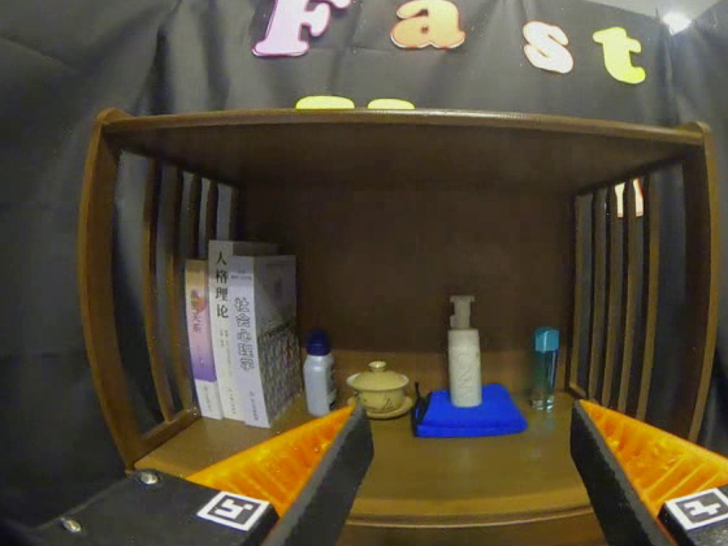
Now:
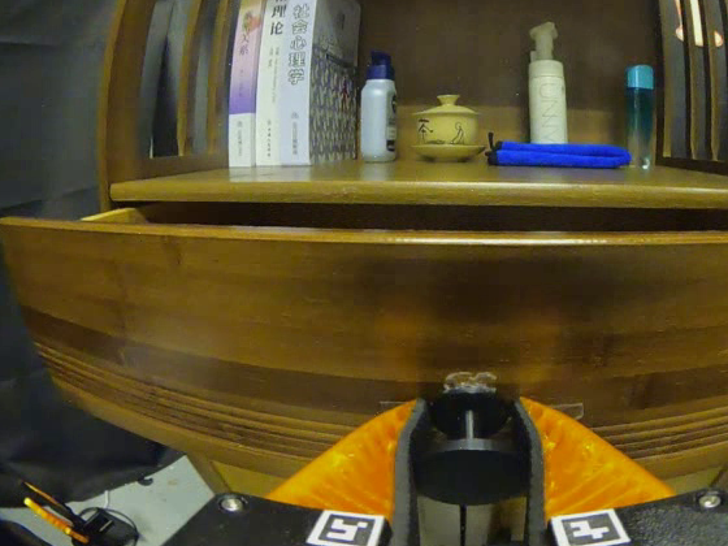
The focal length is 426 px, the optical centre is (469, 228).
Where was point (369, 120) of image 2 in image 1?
[313, 387]
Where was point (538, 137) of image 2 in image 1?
[456, 395]
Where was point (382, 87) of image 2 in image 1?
[321, 364]
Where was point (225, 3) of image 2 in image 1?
[173, 283]
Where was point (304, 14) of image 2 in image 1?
[245, 309]
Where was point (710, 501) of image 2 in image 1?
on the gripper
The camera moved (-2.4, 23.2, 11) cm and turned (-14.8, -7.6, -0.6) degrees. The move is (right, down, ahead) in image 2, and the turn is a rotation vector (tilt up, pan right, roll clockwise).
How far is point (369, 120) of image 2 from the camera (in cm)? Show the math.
Same point in image 1: (313, 387)
Lens distortion: too large to triangulate
Depth by eye ~ 44.0 cm
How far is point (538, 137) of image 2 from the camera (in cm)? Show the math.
Same point in image 1: (456, 395)
Lens distortion: too large to triangulate
Depth by eye ~ 48.1 cm
